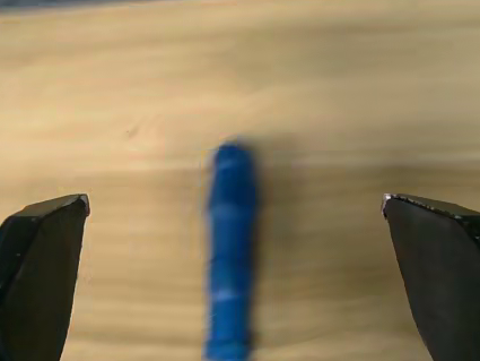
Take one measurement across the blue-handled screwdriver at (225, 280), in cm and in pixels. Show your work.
Actual size ≈ 1.9 cm
Edges: (207, 280), (254, 281)
Size in the image = √((254 - 207)² + (281 - 280)²) = 47 px
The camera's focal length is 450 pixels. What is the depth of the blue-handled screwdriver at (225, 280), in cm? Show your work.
Distance = focal length · actual size / size in the image = 450 · 1.9 / 47 = 18.2 cm
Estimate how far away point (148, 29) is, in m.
0.243
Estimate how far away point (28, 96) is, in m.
0.241
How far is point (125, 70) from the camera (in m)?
0.236
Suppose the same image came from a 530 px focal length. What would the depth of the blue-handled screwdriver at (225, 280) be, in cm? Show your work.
Distance = focal length · actual size / size in the image = 530 · 1.9 / 47 = 21.4 cm
